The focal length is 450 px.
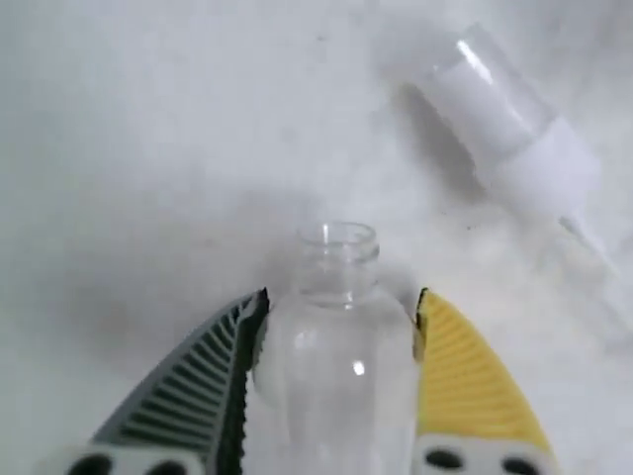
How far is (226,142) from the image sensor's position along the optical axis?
0.387 ft

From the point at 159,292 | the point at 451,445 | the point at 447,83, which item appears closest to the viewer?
the point at 451,445

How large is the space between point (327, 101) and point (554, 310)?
8.6cm

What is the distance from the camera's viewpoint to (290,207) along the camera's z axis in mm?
122

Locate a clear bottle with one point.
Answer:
(336,371)

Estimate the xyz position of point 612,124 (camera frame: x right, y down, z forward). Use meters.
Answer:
(0.074, -0.029, 0.112)

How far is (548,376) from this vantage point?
0.13 metres

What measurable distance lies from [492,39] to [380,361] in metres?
0.08

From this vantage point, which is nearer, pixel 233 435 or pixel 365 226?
pixel 233 435

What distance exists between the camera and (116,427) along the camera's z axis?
8.1 cm

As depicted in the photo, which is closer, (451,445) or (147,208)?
(451,445)

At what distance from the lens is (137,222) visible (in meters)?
0.13

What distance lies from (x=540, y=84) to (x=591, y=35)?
16mm

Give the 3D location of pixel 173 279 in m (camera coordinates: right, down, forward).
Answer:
(-0.042, 0.012, 0.130)

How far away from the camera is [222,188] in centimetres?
12.2

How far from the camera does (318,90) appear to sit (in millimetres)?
113

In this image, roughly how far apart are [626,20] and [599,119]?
0.076 feet

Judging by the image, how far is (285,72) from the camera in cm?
11.2
